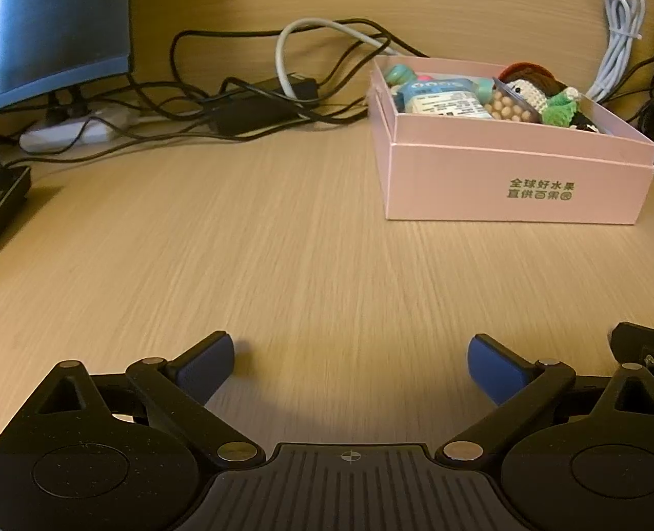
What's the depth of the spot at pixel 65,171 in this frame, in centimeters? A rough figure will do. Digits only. 33
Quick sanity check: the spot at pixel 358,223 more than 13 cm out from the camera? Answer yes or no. Yes
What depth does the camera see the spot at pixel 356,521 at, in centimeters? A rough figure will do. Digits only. 5
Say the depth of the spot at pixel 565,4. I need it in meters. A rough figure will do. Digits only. 0.30
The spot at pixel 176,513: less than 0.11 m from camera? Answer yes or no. Yes
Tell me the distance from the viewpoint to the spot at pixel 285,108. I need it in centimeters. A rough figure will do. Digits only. 35
